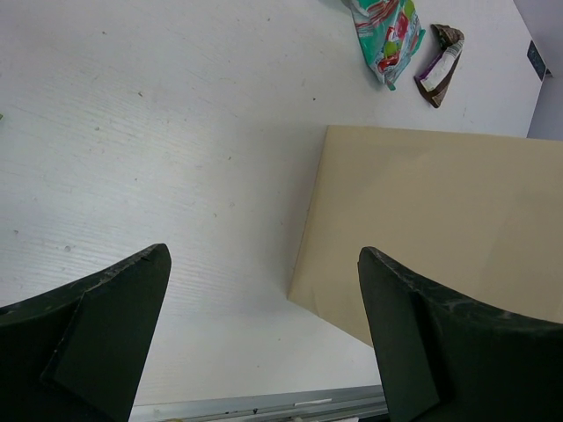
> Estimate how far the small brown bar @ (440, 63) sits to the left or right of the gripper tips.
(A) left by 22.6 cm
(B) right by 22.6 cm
(B) right by 22.6 cm
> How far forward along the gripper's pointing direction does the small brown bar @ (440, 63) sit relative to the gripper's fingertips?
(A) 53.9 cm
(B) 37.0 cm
(B) 37.0 cm
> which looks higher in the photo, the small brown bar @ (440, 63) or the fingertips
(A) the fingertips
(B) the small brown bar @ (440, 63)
(B) the small brown bar @ (440, 63)
